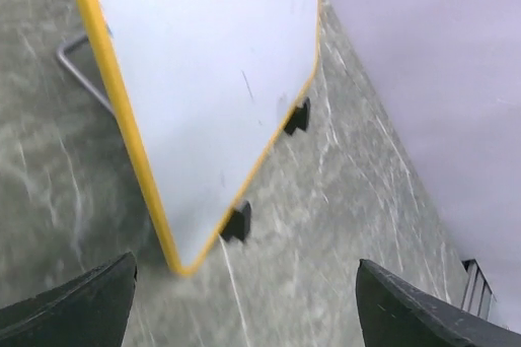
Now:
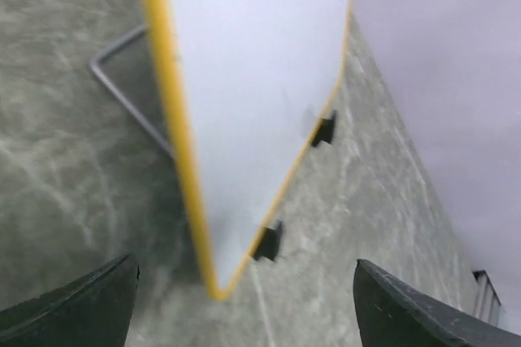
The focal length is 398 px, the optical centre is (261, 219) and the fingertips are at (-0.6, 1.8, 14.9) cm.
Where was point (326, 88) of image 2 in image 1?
[301, 78]
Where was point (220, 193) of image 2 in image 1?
[183, 177]
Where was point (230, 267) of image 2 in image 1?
[196, 246]
